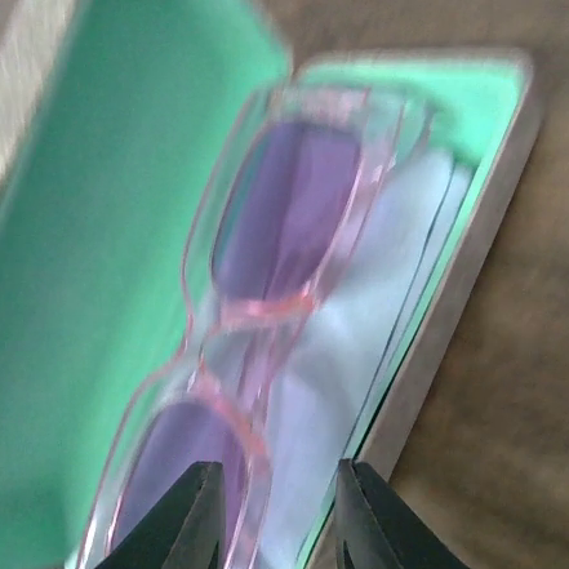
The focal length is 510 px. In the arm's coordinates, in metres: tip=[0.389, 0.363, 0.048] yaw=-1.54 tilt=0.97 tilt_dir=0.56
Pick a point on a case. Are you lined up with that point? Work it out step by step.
Case: pixel (31, 316)
Where the gripper would land if lowered straight down: (324, 491)
Offset right in the picture ≈ -0.053 m
Offset up in the picture ≈ 0.039 m
Picture right, in the arm's axes = (cos(yaw), sin(yaw)) = (cos(-1.54), sin(-1.54)) = (0.031, -1.000)
Picture up, in the arm's axes = (-sin(yaw), cos(yaw)) = (1.000, 0.031)
Move = offset right * picture right + offset up * picture up = -0.053 * (0.031, -1.000) + 0.039 * (1.000, 0.031) = (0.037, 0.054) m
Goal = tip + move = (0.389, 0.363) + (0.037, 0.054) = (0.426, 0.417) m
Length of the move = sqrt(0.037^2 + 0.054^2) = 0.065 m
Lined up (within 0.02 m)? 0.065 >= 0.02, so no
